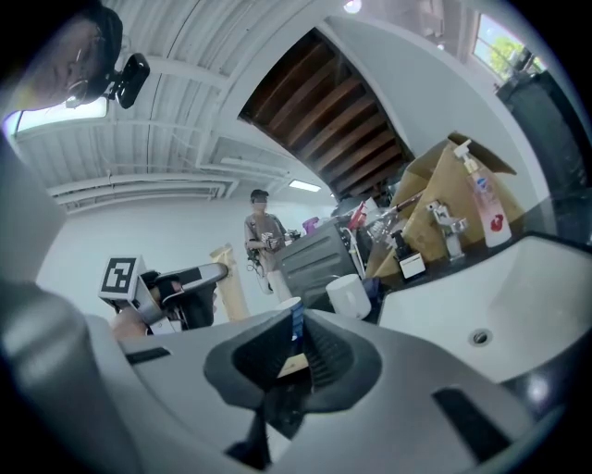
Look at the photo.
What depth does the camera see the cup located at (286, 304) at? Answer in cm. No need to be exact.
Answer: about 32 cm
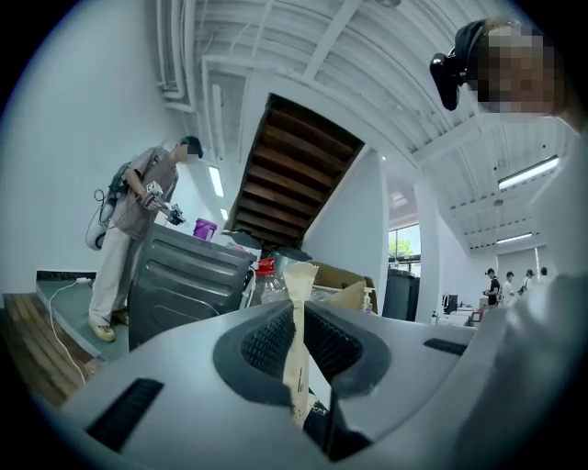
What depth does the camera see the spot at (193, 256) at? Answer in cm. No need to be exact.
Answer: about 51 cm
